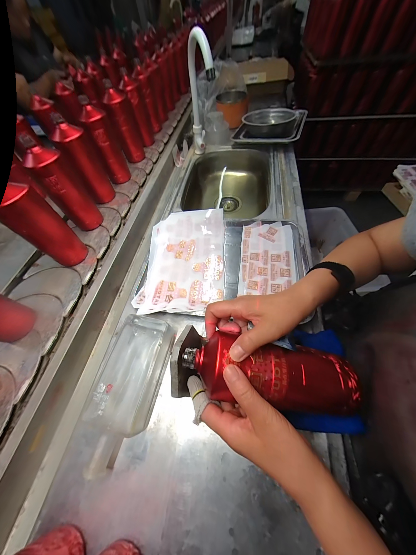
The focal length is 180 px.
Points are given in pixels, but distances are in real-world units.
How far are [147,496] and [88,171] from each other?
0.712m

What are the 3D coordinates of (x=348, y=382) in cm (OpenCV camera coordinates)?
(16.6, 12.4, 21.6)

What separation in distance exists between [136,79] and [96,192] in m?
0.529

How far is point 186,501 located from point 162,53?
1.478 metres

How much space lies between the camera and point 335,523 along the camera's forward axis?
14.9cm

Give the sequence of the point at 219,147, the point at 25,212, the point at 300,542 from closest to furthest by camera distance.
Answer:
the point at 300,542, the point at 25,212, the point at 219,147

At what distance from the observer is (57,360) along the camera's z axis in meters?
0.334

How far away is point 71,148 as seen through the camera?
460 mm

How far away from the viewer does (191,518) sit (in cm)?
24.6

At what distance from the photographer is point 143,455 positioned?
0.285m

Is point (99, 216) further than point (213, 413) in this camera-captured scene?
Yes

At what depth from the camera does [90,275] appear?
44.1cm

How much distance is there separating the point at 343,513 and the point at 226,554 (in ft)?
0.619

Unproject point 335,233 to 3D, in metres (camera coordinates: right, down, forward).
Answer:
(0.786, -0.272, 1.128)

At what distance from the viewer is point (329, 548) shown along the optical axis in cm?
15.1

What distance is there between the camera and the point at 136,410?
277 millimetres

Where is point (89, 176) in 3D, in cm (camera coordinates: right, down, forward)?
(-34.3, -29.1, 52.8)

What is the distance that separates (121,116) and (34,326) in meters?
0.662

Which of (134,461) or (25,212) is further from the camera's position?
(25,212)

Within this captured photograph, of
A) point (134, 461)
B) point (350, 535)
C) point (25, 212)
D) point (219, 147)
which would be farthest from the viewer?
point (219, 147)

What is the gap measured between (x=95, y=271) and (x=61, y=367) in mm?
214

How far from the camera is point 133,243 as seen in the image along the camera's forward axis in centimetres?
52.5

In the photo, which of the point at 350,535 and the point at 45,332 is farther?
the point at 45,332
